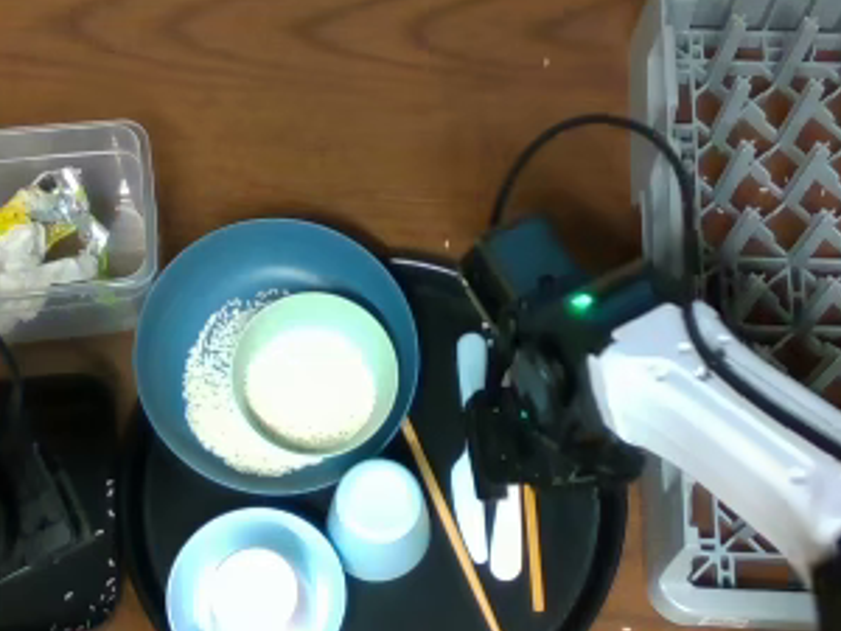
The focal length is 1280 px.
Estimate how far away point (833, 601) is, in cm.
45.9
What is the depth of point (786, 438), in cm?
52.4
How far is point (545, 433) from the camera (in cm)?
74.6
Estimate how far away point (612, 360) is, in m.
0.602
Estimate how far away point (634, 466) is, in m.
0.800
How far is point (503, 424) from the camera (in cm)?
80.6
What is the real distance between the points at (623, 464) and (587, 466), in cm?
2.3
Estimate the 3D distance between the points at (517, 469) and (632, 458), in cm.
7.3
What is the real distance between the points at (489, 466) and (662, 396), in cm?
22.9
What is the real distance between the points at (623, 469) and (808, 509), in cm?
30.4
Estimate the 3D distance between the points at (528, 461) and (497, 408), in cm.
4.0
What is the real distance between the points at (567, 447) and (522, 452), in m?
0.050
